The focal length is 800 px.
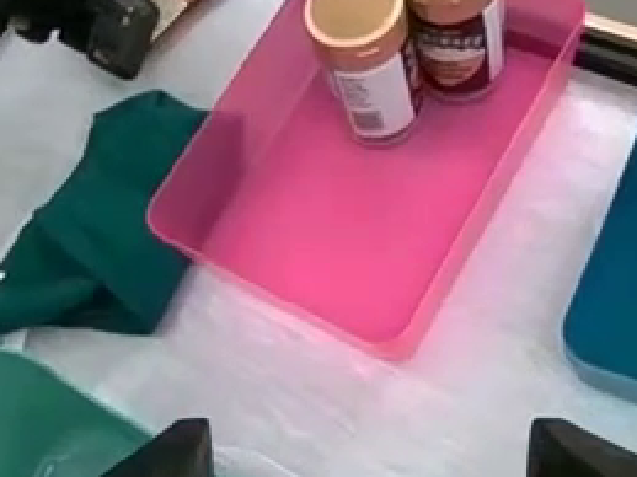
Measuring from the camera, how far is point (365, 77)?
48.7 centimetres

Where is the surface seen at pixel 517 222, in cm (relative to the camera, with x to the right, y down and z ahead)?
(12.9, -1.0, 52.1)

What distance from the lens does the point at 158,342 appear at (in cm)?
54.6

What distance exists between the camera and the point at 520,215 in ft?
1.714

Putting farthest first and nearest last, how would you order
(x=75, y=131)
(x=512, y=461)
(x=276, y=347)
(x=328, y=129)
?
1. (x=75, y=131)
2. (x=328, y=129)
3. (x=276, y=347)
4. (x=512, y=461)

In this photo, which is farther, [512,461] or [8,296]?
[8,296]

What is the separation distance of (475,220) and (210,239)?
190 millimetres

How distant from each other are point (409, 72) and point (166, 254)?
200mm

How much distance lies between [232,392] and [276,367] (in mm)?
33

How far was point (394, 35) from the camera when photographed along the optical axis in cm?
47.2

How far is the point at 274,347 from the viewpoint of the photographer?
523mm

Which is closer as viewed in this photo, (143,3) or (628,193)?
(628,193)

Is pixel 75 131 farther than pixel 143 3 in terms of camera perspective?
Yes

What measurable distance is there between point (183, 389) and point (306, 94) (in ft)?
0.770

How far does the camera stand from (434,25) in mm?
491

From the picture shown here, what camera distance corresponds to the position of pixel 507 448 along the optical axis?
1.506 feet

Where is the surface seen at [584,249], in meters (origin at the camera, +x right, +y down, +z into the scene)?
(0.166, 0.008, 0.502)

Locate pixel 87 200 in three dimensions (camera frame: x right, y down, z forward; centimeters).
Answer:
(-15.8, -2.5, 55.1)

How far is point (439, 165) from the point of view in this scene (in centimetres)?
54.8

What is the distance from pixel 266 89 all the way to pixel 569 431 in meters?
0.492

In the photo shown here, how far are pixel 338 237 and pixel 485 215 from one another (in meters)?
0.101

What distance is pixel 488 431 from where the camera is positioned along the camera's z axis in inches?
18.36

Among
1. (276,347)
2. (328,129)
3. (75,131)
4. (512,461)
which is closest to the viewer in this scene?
(512,461)
